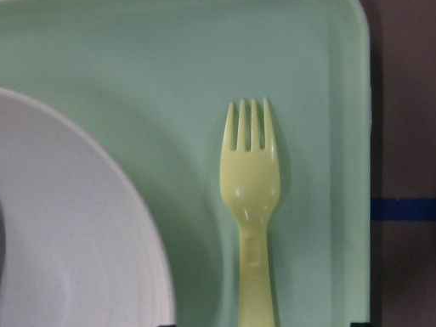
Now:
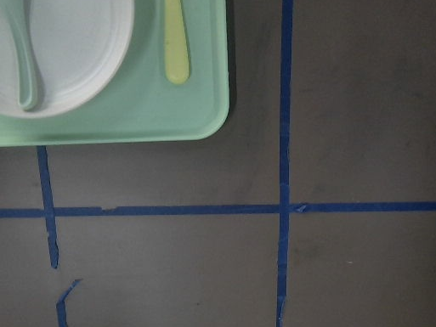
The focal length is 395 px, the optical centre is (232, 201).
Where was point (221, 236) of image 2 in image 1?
out of view
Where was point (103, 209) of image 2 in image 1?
out of view
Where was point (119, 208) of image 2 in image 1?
out of view
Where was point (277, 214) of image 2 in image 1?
out of view
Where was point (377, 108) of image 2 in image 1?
out of view
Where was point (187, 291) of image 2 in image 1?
out of view
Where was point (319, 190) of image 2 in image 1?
out of view
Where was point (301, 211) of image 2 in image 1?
out of view
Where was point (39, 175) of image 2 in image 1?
out of view
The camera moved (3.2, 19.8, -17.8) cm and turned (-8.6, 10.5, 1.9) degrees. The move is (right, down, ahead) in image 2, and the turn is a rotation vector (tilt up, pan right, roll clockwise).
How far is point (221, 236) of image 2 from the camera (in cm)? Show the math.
Same point in image 1: out of view, so can't triangulate
Depth by eye ≈ 41.9 cm
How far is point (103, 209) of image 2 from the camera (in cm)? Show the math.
Same point in image 1: out of view, so can't triangulate
Depth by eye ≈ 41.1 cm
